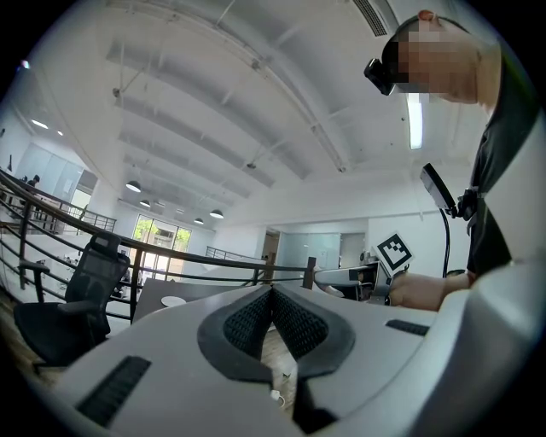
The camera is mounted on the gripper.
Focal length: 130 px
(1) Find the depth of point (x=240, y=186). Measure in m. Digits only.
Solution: 5.347
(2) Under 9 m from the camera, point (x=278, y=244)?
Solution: Yes
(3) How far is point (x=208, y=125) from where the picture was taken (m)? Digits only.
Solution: 2.649
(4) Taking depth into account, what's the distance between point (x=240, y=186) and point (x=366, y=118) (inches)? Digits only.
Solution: 190.5
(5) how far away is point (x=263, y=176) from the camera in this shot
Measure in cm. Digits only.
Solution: 446.8
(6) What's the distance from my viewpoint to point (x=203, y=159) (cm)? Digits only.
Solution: 388.3
